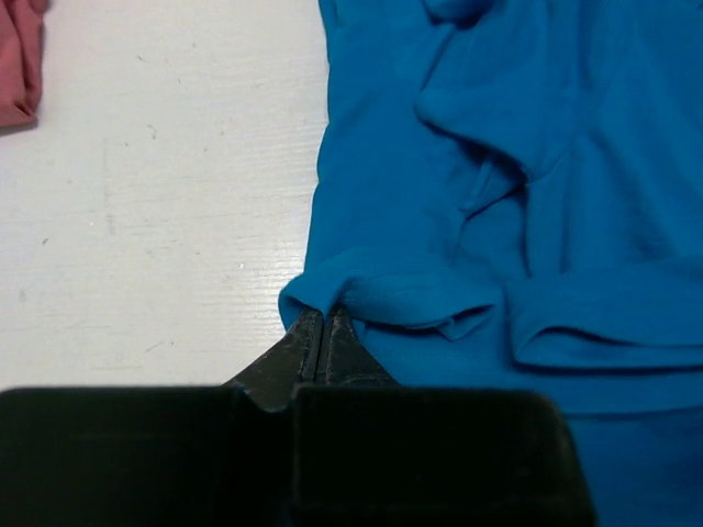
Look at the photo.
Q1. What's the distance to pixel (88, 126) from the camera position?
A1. 27.0 cm

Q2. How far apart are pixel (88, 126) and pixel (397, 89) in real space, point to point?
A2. 19.4 cm

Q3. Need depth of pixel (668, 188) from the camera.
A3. 20.6 cm

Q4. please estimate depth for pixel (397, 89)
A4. 23.6 cm

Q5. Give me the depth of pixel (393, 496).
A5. 3.0 cm

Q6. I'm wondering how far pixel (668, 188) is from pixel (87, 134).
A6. 32.8 cm

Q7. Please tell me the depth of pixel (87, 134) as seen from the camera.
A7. 26.9 cm

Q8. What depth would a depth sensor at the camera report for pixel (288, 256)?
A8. 23.6 cm

